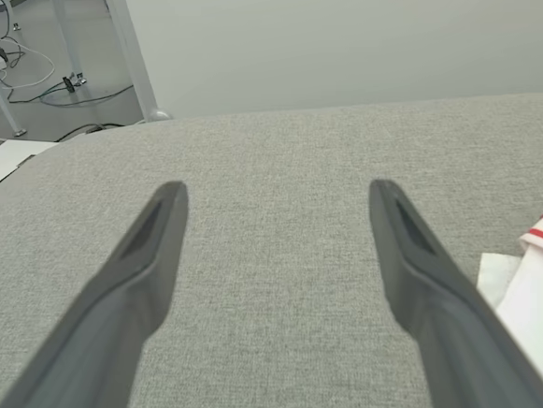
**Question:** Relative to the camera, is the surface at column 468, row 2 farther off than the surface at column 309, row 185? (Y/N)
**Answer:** Y

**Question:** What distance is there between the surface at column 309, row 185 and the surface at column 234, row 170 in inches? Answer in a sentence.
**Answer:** Between the surface at column 309, row 185 and the surface at column 234, row 170, the distance is 2.4 inches.

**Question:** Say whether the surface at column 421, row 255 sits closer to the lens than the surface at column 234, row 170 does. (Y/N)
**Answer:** Y

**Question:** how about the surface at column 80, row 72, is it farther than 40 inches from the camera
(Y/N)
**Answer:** Y

